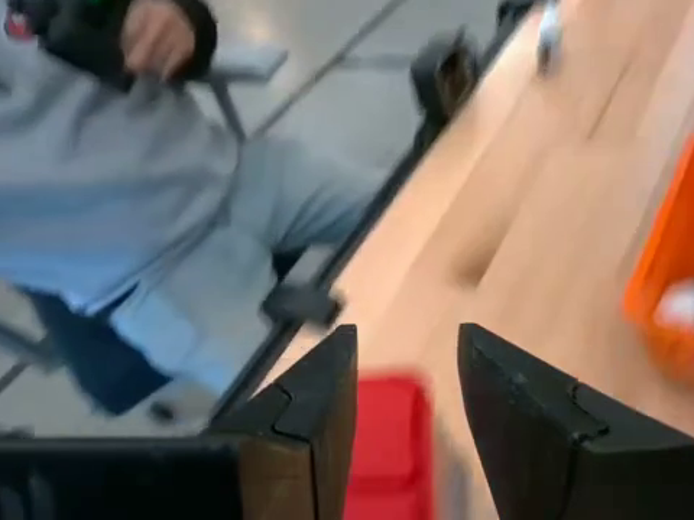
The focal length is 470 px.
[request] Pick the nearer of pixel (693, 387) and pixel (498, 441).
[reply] Pixel (498, 441)
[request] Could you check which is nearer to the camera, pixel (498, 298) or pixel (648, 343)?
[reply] Pixel (648, 343)
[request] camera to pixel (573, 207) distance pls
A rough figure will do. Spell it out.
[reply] Twenty-nine centimetres
